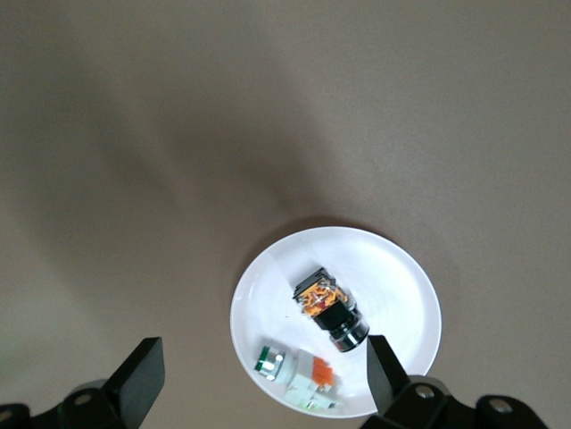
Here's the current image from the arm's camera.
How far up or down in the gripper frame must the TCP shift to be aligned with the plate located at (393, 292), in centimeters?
down 2.4 centimeters
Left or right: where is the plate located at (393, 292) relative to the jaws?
right
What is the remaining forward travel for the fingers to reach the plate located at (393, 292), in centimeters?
~13.6 centimeters
